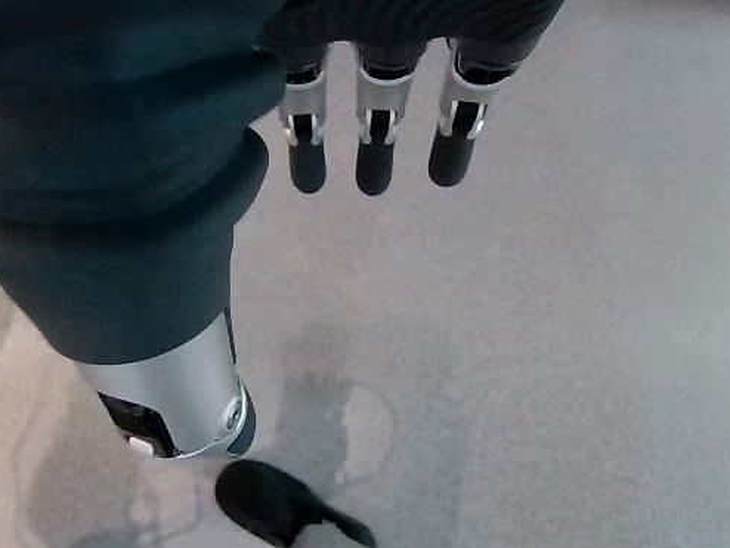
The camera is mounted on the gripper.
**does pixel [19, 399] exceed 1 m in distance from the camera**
no

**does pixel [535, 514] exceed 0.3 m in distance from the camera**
yes

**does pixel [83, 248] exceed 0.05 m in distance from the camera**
yes

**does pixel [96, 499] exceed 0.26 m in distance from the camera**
yes

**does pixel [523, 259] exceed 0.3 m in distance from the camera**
yes

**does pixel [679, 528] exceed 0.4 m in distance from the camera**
yes

